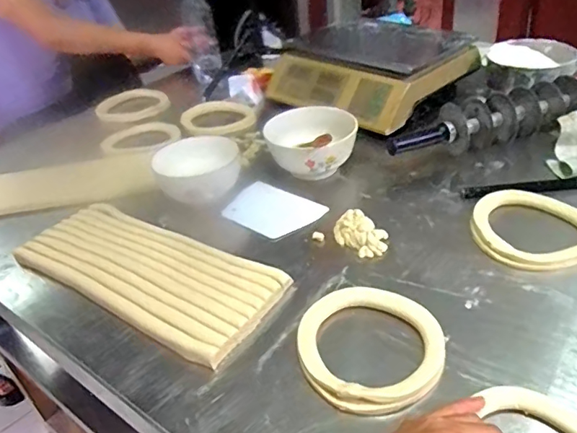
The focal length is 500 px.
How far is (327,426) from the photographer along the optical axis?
0.456m

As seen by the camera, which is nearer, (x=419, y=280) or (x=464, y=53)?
(x=419, y=280)

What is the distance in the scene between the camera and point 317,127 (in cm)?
84.4

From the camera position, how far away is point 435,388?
476 mm

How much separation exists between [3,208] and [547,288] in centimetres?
83.9

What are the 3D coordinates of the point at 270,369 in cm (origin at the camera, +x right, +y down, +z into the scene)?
(-1.8, 15.8, 51.9)

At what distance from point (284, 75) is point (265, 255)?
21.50 inches

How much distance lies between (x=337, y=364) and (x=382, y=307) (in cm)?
8.2

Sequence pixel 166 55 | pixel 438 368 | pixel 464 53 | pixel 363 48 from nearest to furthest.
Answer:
1. pixel 438 368
2. pixel 464 53
3. pixel 363 48
4. pixel 166 55

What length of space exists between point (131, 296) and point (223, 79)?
0.746m

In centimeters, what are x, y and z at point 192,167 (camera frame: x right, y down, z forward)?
(-14.8, -7.5, 78.1)

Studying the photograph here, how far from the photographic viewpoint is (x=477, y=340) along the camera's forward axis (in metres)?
0.520

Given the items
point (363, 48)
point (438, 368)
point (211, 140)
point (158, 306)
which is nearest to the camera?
point (438, 368)

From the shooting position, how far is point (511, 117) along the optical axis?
0.821 meters

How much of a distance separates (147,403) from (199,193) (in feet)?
1.139

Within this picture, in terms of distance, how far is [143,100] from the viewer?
1201mm

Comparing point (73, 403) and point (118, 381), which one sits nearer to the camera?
point (118, 381)

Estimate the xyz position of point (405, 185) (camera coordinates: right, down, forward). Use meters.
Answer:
(0.187, -0.049, 0.791)

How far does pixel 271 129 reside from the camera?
83.9 cm

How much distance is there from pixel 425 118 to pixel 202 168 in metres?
0.483

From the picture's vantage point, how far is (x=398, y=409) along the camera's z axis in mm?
458

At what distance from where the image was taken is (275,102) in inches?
44.06

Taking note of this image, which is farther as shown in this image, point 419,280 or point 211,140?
point 211,140
